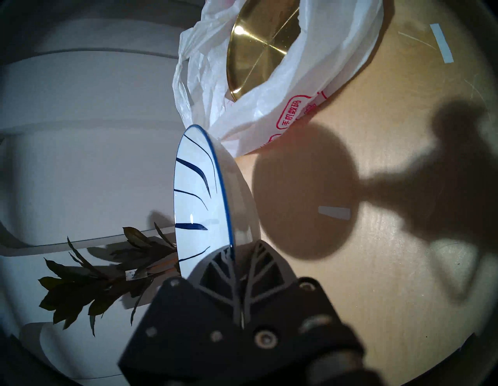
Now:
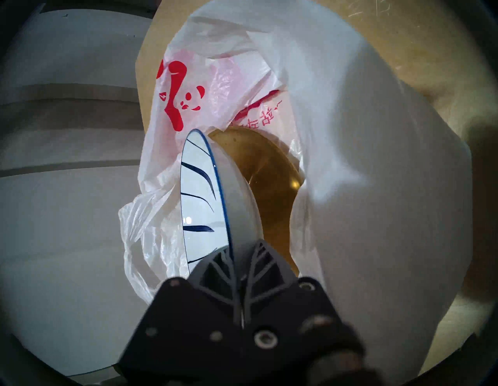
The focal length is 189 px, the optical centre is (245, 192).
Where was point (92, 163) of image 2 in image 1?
[140, 52]
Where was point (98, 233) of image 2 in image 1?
[136, 113]
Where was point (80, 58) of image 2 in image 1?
out of view
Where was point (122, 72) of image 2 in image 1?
out of view
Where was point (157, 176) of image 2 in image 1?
[216, 13]
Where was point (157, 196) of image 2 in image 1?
[212, 27]
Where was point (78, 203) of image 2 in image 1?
[122, 83]
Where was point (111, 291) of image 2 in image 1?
[137, 169]
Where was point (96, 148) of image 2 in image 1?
[146, 39]
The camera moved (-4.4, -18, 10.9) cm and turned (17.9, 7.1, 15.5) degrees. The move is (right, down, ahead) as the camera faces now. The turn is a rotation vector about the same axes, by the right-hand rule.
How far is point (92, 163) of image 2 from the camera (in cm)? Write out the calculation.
Match in image 1: (140, 52)
Lens distortion: too large to triangulate
Depth by eye ≈ 132.4 cm
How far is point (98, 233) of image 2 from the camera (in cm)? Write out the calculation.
Match in image 1: (136, 113)
Lens distortion: too large to triangulate
Depth by eye ≈ 105.2 cm
